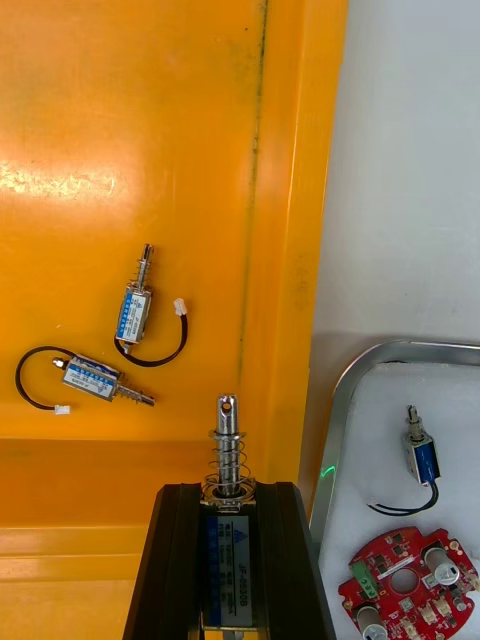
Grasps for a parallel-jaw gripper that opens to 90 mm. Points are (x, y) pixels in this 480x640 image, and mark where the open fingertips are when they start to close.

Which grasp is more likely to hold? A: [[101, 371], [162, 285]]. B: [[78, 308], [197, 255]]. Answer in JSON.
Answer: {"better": "B", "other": "blocked"}

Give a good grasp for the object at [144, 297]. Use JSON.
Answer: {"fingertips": [[108, 282], [172, 300]]}

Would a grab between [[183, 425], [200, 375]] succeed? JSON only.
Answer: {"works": false, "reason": "misses"}

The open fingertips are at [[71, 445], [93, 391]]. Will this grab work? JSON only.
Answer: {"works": false, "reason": "finger_hits_object"}

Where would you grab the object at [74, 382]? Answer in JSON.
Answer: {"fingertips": [[102, 408], [127, 353]]}

